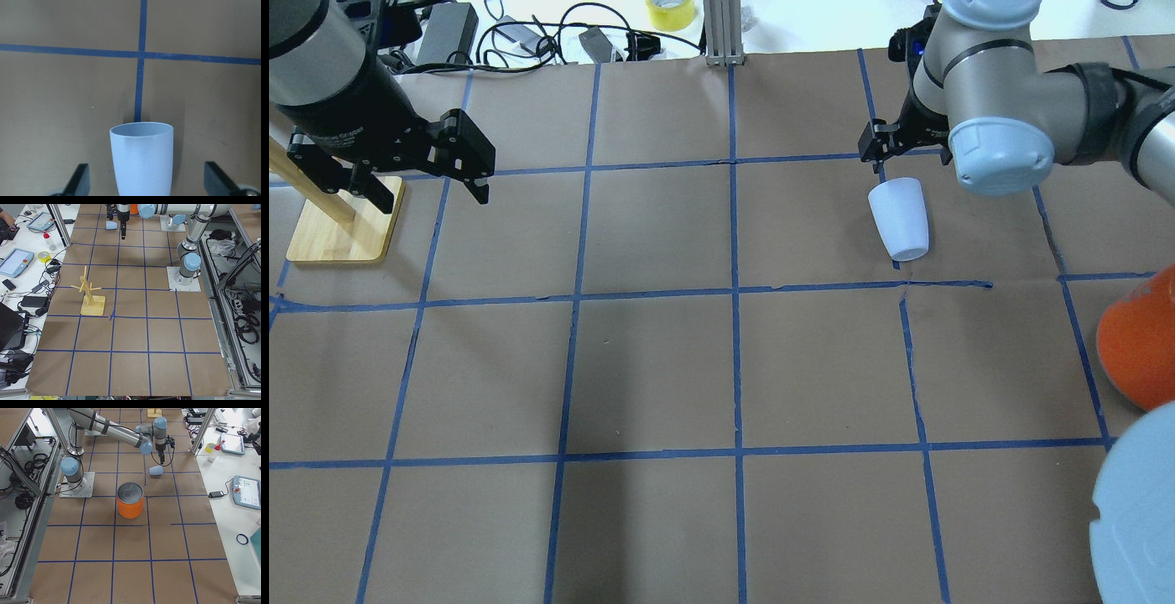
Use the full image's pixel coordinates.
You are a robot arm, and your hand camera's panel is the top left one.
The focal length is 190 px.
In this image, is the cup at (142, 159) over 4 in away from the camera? Yes.
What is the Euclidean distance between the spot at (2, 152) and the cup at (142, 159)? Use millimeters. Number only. 208
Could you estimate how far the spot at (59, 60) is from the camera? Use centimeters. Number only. 27.5
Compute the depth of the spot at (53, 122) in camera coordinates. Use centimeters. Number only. 27.3
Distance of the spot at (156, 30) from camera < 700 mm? Yes.
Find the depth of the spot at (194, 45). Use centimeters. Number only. 28.1
